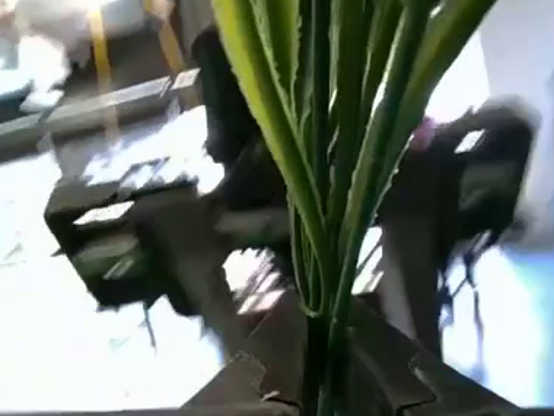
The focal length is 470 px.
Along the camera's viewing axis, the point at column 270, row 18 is 0.08 metres out.
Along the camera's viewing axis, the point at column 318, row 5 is 0.08 metres out.
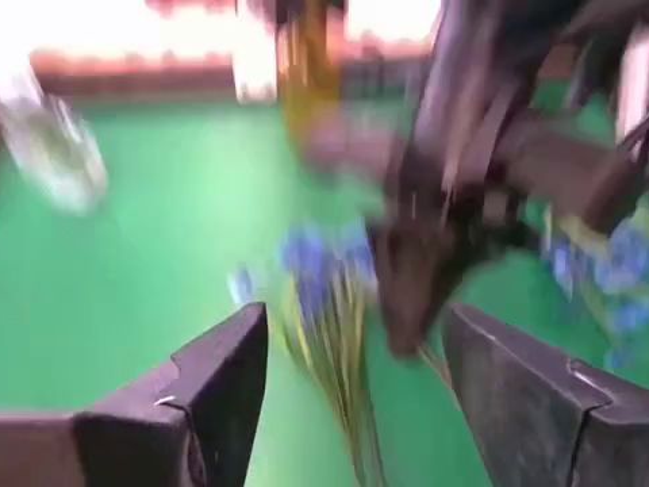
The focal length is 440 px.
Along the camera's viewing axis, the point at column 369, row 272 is 0.40 metres out.
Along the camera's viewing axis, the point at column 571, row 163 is 0.19 metres out.
